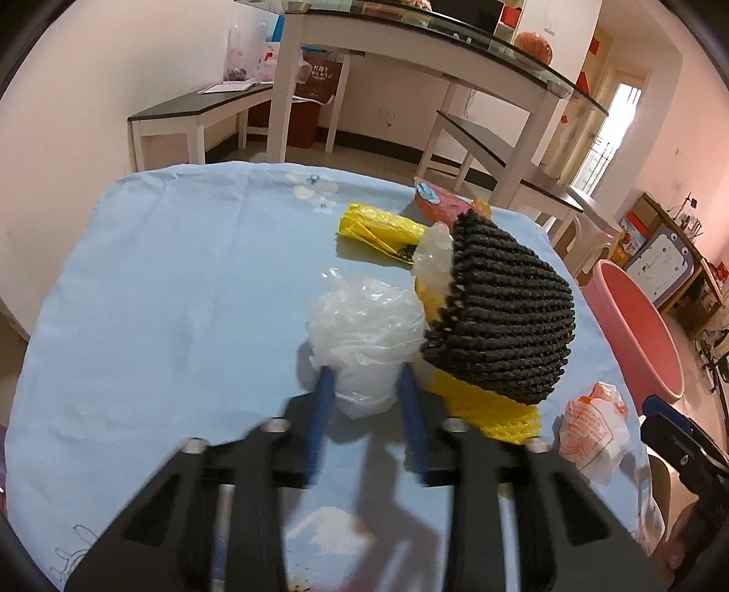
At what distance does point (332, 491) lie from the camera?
4.18 inches

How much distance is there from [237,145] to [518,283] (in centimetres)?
174.3

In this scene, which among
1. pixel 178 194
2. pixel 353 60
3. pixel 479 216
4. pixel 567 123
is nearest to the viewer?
pixel 479 216

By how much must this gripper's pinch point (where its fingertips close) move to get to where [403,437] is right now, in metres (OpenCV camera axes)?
(0.019, 0.036, 0.001)

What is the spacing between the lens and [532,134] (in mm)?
499

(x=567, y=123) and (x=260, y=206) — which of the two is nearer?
(x=260, y=206)

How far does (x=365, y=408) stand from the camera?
118mm

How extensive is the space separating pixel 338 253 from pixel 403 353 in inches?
4.51

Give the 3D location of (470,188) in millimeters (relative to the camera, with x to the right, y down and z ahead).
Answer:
(700, -747, 1677)

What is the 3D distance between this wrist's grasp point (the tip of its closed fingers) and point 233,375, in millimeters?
68

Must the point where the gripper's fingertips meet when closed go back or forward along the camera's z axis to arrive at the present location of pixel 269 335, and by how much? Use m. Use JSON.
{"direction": "forward", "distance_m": 0.022}

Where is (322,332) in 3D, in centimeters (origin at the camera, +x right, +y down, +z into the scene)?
(-1.9, 1.4, 12.0)

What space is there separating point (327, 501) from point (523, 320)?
124 millimetres

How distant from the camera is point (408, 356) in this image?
0.384 ft

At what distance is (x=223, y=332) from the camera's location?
0.145 metres

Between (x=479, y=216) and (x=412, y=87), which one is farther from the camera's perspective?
(x=412, y=87)

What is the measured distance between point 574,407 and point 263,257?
23.7 centimetres

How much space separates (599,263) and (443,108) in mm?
1452

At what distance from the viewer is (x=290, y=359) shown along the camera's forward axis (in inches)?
5.76

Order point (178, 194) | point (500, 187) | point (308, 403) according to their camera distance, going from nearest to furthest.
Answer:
1. point (308, 403)
2. point (178, 194)
3. point (500, 187)

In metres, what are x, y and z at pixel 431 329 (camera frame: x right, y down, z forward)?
(0.027, 0.012, 0.115)

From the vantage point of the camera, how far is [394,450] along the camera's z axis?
0.126 meters

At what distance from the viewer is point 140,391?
10.7cm

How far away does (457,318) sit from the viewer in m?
0.107

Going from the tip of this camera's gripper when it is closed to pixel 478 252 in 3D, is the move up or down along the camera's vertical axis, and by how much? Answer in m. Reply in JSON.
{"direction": "up", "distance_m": 0.055}

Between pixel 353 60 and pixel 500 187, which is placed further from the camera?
pixel 353 60

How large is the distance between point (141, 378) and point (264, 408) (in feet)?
0.240
